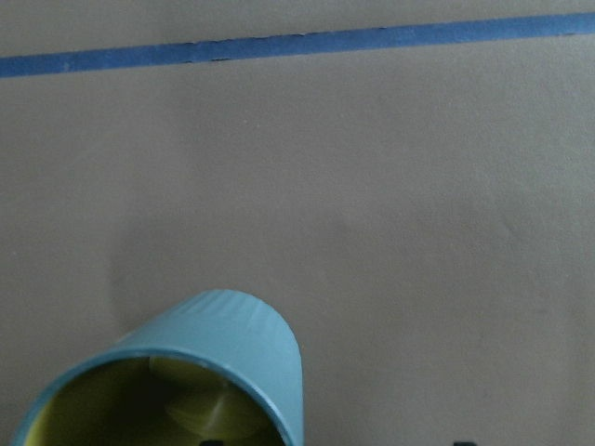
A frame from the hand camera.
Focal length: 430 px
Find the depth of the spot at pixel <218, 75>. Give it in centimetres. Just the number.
21.2
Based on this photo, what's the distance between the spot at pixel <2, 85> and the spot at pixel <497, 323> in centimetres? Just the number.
27.4
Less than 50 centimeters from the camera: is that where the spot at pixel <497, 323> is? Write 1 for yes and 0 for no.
1
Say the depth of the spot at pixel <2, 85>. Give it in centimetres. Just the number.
21.5
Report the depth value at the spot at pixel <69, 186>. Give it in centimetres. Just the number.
21.5
